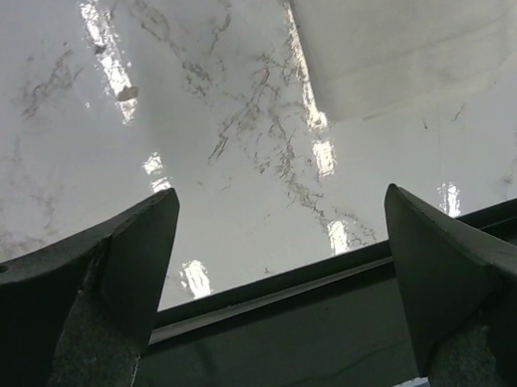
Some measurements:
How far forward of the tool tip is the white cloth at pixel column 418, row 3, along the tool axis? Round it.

approximately 11 centimetres

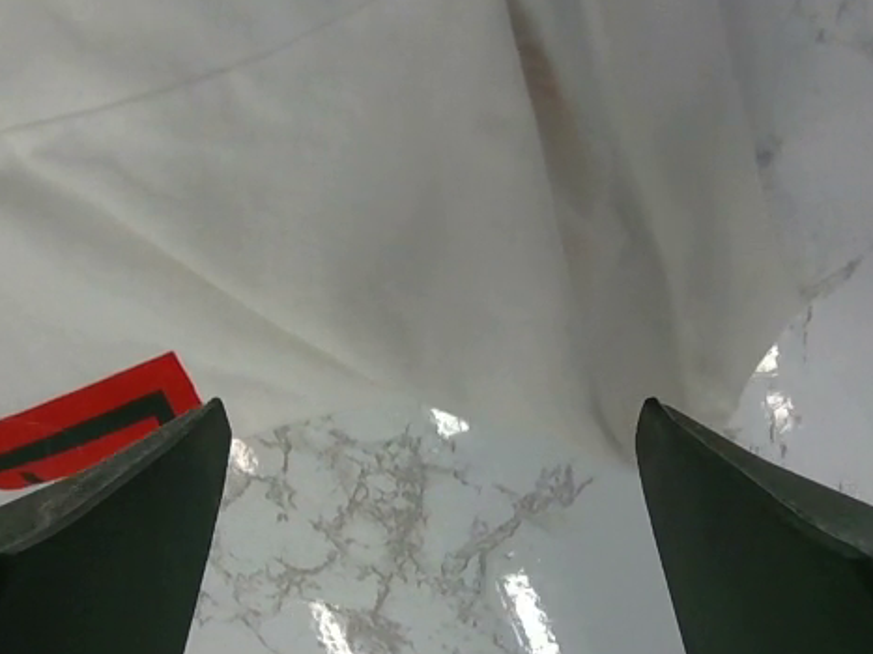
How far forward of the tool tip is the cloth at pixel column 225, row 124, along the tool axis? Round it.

approximately 8 centimetres

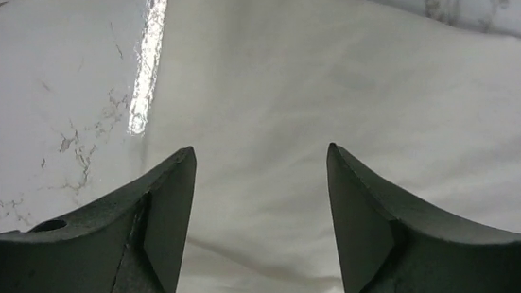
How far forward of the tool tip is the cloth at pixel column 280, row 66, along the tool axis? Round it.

approximately 8 centimetres

